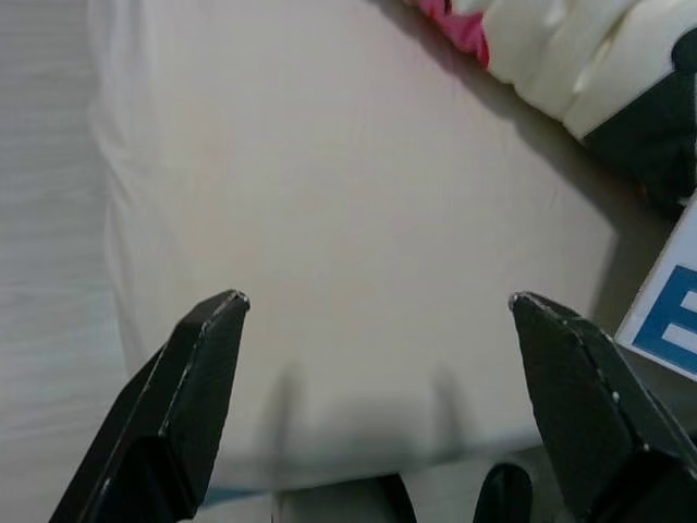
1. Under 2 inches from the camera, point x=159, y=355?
No.
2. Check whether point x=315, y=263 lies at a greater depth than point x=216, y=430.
Yes.
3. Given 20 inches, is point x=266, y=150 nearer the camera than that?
Yes.
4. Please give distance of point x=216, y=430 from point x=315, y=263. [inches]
Around 5.9 inches.
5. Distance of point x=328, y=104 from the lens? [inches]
Around 10.0 inches.
